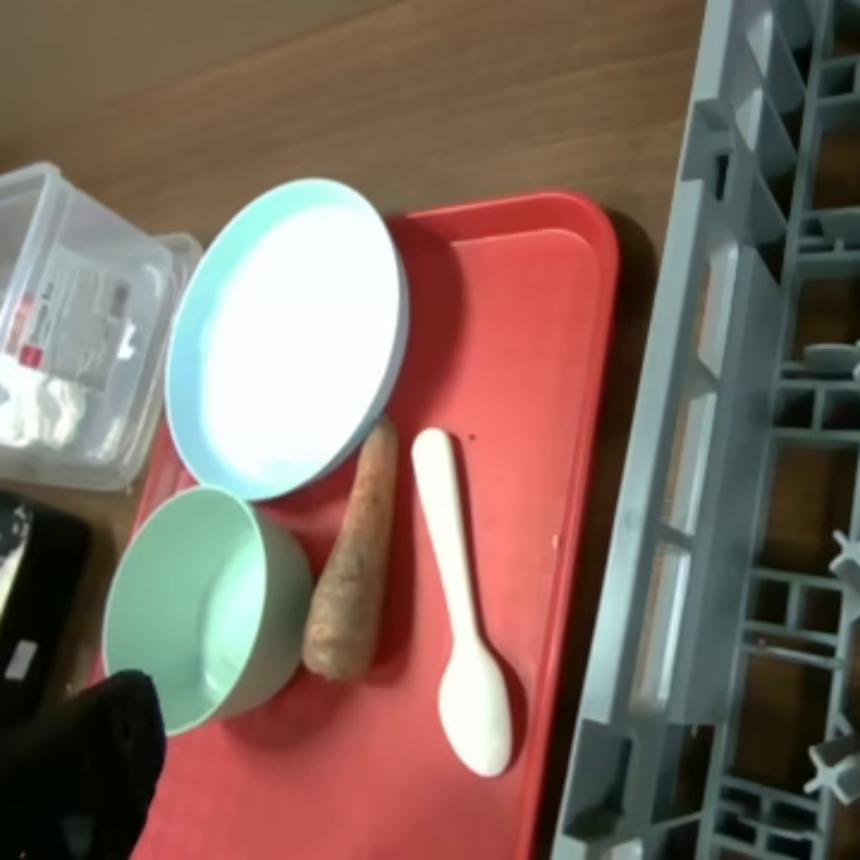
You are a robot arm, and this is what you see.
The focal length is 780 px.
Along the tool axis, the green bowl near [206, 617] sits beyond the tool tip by 10.3 in.
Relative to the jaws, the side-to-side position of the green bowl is 6.9 in to the left.
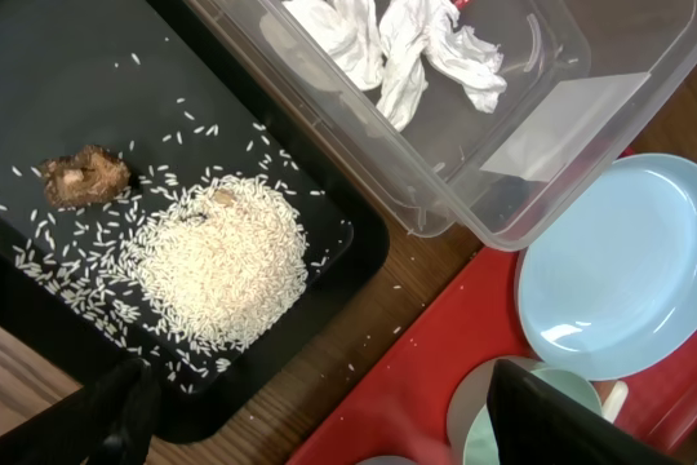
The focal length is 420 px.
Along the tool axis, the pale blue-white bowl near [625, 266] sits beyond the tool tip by 9.1 in.
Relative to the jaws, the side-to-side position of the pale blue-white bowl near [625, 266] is 10.0 in to the right.
